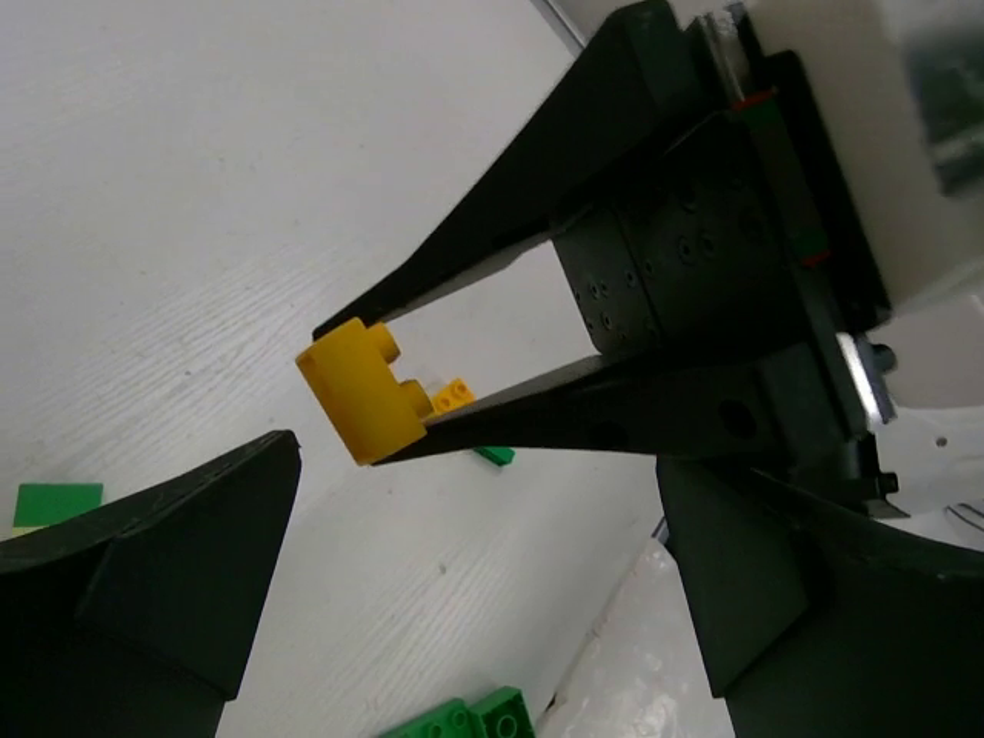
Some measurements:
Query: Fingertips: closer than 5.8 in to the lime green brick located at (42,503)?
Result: No.
